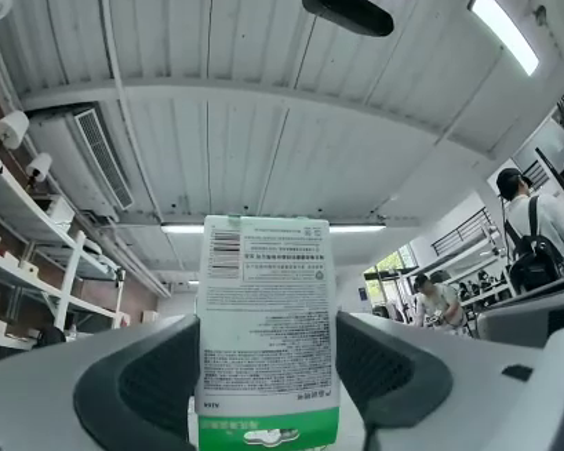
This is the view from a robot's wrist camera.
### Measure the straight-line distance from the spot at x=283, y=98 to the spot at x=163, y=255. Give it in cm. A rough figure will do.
Roughly 410 cm

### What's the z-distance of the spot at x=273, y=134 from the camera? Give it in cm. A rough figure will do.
Roughly 199 cm

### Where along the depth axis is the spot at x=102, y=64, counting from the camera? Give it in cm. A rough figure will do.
Roughly 104 cm

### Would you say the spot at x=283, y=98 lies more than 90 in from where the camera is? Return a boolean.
False

